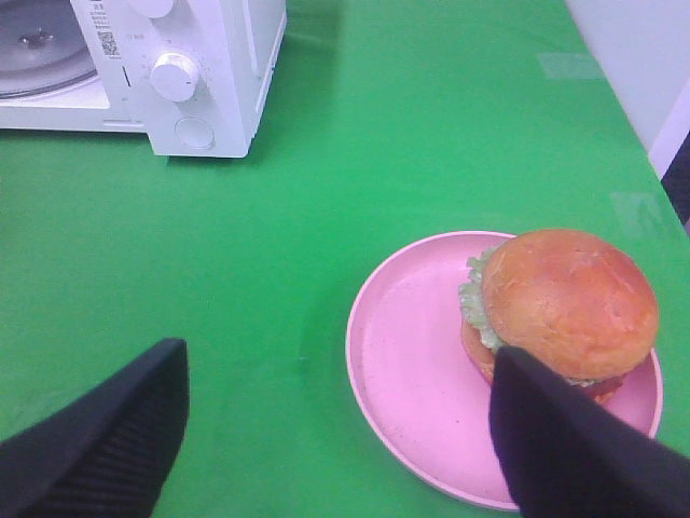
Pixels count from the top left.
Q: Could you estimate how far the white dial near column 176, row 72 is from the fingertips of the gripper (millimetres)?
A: 382
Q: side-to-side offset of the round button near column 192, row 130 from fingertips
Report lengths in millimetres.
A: 132 left
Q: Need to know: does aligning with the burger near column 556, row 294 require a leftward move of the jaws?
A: no
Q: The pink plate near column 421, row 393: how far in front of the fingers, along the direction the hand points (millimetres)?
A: 199
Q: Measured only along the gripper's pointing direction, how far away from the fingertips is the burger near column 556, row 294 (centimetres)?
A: 16.8
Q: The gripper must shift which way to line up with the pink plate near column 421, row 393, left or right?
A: right
